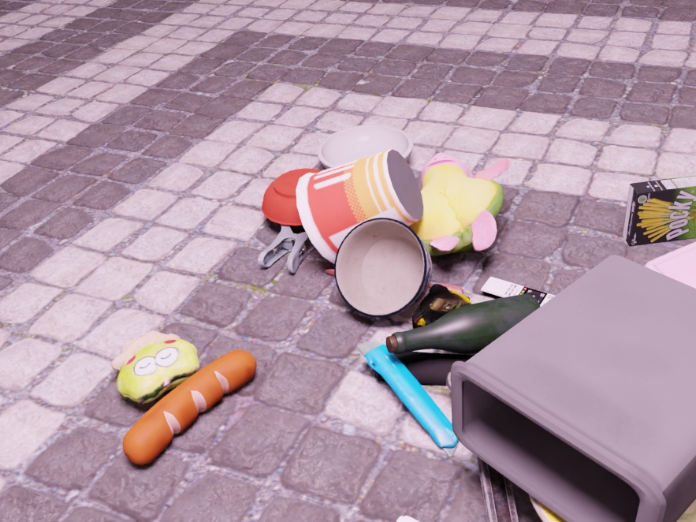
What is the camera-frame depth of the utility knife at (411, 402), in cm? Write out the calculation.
Edges: (367, 342), (456, 446)
Actual size across the view ~ 14.1 cm
Size in the image = sqrt((456 - 367)**2 + (446 - 342)**2) = 137 px
Focal length ~ 720 px
Distance = focal length * actual size / size in the image = 720 * 14.1 / 137 = 74.1 cm
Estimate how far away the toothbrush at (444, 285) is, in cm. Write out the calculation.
Edges: (324, 270), (464, 290)
Actual size across the view ~ 17.6 cm
Size in the image = sqrt((464 - 324)**2 + (290 - 270)**2) = 141 px
Distance = focal length * actual size / size in the image = 720 * 17.6 / 141 = 89.9 cm
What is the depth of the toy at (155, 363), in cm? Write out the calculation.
Edges: (119, 394), (189, 341)
Actual size across the view ~ 9.7 cm
Size in the image = sqrt((189 - 119)**2 + (394 - 341)**2) = 88 px
Distance = focal length * actual size / size in the image = 720 * 9.7 / 88 = 79.4 cm
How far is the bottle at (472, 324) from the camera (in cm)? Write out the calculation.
Edges: (394, 352), (535, 297)
Actual size across the view ~ 16.2 cm
Size in the image = sqrt((535 - 394)**2 + (352 - 297)**2) = 151 px
Distance = focal length * actual size / size in the image = 720 * 16.2 / 151 = 77.2 cm
